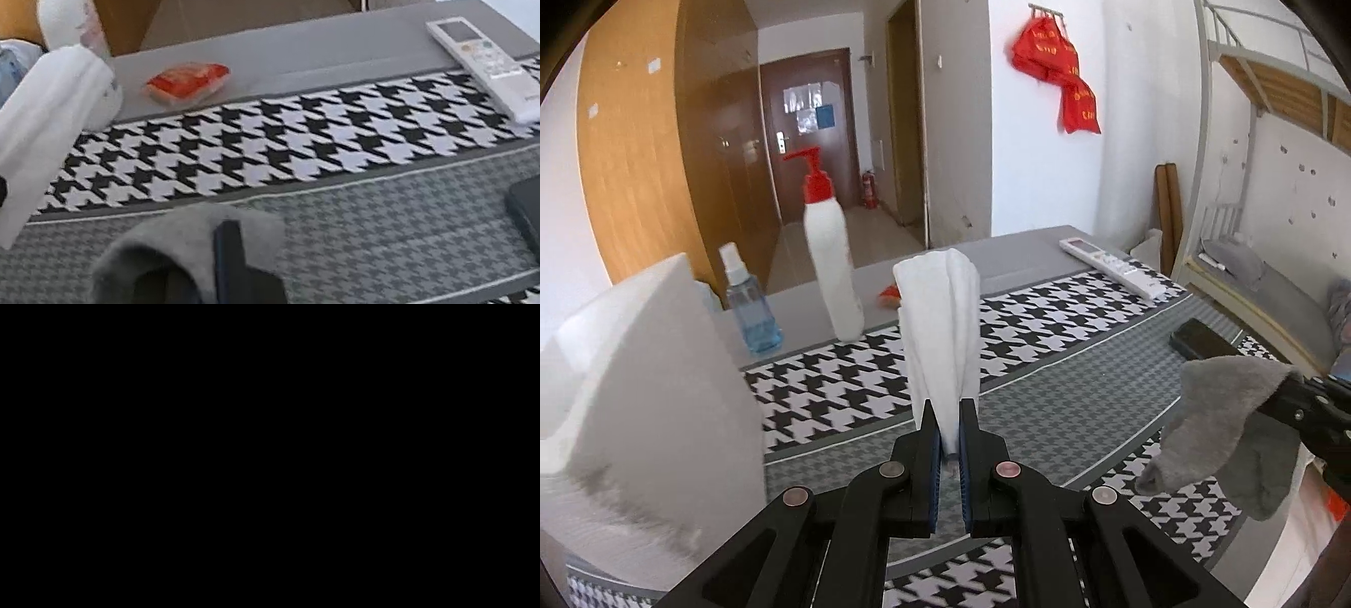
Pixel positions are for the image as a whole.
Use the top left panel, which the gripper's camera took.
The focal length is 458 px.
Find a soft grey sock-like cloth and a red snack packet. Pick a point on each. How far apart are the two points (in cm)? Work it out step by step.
Soft grey sock-like cloth: pixel (198, 241), depth ≈ 10.0 cm
Red snack packet: pixel (188, 80), depth ≈ 42.4 cm
Difference in the image plane ≈ 6.2 cm
Depth difference = 42.4 − 10.0 = 32.4 cm
Total distance = √(difference in the image plane² + depth difference²) = √(6.2² + 32.4²) = 33.0 cm
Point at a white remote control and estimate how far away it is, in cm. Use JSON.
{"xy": [489, 69], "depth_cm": 33.6}
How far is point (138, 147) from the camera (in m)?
0.394
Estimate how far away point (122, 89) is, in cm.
49.3
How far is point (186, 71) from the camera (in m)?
0.441
